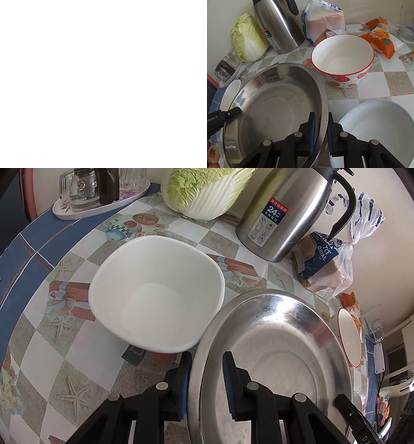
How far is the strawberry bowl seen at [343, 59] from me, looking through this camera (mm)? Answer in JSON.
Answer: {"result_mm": 220}
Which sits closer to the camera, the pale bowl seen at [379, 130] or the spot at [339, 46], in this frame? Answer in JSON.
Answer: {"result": "pale bowl seen at [379, 130]"}
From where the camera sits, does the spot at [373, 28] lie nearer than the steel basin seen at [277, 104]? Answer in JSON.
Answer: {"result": false}
